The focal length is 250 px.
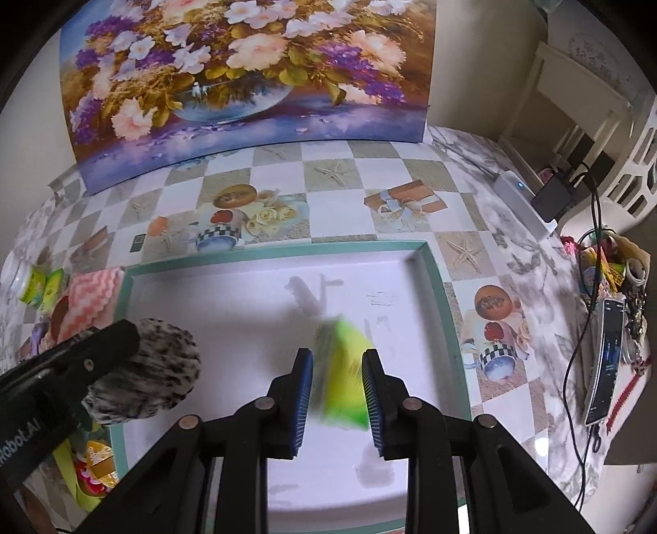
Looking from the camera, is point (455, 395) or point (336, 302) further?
point (336, 302)

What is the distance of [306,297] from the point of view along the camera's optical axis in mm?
218

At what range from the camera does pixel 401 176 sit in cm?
29.4

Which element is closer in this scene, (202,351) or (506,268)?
(202,351)

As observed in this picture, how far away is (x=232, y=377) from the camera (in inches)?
7.31

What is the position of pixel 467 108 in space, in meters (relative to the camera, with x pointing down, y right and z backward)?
(-0.361, 0.269, -0.353)

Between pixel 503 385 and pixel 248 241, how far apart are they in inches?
11.59

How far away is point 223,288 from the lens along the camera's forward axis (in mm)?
216

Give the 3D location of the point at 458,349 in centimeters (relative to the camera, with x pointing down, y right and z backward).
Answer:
(4.8, 9.9, -17.7)

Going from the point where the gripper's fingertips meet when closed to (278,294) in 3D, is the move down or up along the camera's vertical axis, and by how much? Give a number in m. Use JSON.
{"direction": "up", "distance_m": 0.032}

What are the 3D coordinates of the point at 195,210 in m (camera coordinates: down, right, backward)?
(-0.094, -0.164, -0.258)

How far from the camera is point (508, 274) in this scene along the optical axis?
0.806 feet

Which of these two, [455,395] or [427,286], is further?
[427,286]

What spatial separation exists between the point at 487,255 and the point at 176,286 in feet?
1.11

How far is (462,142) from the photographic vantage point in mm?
359

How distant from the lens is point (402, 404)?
2.98 inches

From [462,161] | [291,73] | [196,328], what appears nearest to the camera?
[196,328]

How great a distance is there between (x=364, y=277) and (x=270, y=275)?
0.280 feet

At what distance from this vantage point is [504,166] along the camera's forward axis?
0.35 metres

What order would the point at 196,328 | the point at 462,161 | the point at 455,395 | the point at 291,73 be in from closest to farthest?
the point at 455,395 → the point at 196,328 → the point at 291,73 → the point at 462,161

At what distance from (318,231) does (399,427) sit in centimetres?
21.0

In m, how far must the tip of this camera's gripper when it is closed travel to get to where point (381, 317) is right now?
0.10

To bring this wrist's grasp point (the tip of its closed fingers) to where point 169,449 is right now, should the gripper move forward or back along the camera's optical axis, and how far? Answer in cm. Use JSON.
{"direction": "back", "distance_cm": 7.8}

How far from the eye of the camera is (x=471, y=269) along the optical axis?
0.24 metres

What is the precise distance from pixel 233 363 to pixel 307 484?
117 millimetres

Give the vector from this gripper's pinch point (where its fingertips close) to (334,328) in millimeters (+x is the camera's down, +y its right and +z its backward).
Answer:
(-3, 0, -79)

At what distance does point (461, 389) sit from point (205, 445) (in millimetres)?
180
